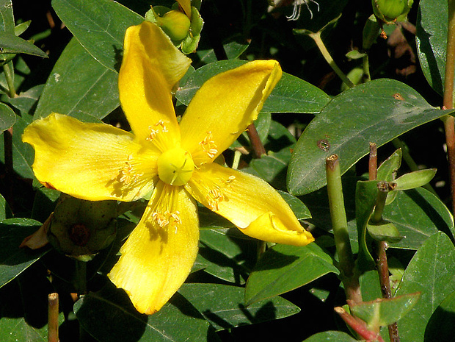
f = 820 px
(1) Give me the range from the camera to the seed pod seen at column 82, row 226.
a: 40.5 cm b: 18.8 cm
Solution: b
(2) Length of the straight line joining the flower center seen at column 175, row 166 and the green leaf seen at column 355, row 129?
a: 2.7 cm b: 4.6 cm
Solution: b
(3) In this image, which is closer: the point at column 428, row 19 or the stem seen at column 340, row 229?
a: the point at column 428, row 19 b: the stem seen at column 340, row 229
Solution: b
